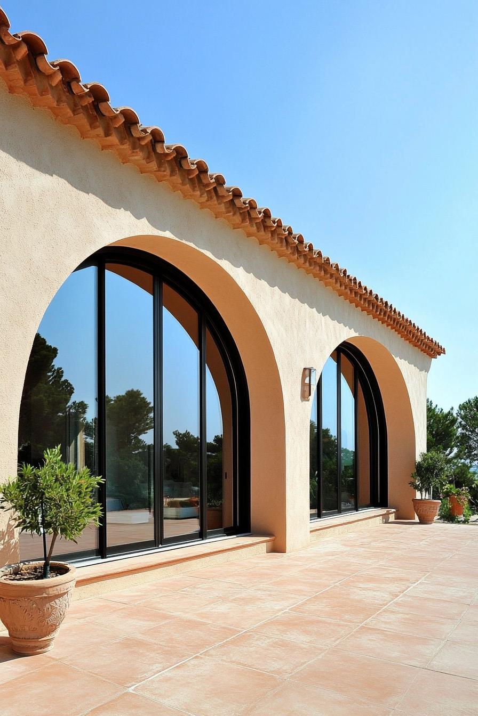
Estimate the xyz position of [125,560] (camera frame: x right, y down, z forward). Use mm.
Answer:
(-1130, 2008, 5891)

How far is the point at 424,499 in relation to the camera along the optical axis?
1189 centimetres

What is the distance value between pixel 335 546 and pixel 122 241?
5.38 metres

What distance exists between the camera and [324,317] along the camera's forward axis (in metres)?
9.17

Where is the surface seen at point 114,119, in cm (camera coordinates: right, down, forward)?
(-105, -203, 504)

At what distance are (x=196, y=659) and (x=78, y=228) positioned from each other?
3.44m

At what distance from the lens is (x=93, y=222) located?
5180 mm

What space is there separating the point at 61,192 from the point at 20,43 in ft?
3.65

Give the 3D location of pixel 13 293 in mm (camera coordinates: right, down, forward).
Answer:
(-1681, -479, 4430)

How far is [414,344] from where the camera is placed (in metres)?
13.2

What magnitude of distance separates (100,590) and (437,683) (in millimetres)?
3034

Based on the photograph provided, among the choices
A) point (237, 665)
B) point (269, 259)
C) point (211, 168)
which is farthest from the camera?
point (269, 259)

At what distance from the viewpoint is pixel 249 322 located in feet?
25.0

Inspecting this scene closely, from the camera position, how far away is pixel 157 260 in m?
6.88

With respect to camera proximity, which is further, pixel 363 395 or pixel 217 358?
pixel 363 395

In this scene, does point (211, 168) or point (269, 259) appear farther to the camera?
point (269, 259)

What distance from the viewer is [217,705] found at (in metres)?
3.19

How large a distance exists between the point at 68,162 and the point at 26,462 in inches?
103

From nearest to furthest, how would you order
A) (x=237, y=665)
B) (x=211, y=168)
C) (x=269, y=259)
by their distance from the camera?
(x=237, y=665)
(x=211, y=168)
(x=269, y=259)

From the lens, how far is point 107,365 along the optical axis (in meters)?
6.16

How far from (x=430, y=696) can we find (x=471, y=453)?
3296 cm

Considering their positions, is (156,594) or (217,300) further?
(217,300)

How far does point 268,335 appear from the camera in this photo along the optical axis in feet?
25.1
